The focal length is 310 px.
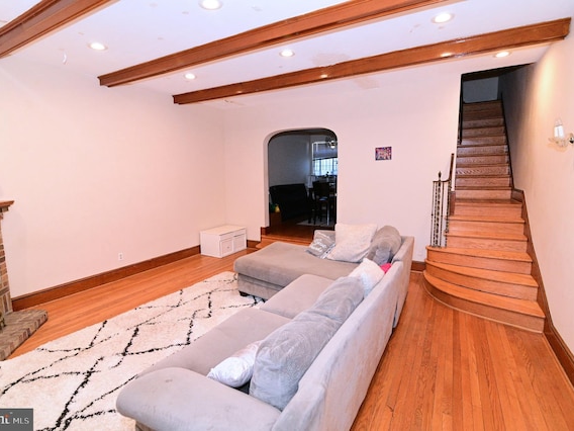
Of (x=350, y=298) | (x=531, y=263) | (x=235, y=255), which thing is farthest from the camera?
(x=235, y=255)

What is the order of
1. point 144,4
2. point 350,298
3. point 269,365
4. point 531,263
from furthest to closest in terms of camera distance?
point 531,263 > point 144,4 > point 350,298 > point 269,365

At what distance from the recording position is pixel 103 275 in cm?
428

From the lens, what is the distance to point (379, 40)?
3.01 meters

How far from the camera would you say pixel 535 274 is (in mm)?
3361

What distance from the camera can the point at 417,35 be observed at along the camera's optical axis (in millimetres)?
2910

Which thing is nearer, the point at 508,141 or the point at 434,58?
the point at 434,58

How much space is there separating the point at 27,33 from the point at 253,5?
1877 millimetres

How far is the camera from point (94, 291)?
403cm

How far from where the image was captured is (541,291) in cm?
314

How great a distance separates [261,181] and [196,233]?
1565 mm

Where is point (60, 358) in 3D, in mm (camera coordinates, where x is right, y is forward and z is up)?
(-1889, 2567, -1191)

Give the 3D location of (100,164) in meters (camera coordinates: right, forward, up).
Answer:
(-2.53, 4.19, 0.69)

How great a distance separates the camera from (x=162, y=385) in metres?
1.36

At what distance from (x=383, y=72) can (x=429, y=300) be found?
276 centimetres

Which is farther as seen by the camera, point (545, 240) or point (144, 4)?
point (545, 240)

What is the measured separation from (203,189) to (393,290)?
4.34 m

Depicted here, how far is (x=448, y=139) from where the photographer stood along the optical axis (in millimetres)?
4343

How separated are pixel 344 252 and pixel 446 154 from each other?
7.13ft

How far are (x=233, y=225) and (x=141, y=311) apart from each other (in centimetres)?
313

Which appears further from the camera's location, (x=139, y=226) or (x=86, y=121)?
(x=139, y=226)

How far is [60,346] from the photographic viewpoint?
2745 millimetres

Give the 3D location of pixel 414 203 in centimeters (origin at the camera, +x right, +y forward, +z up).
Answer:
(193, 465, 18)
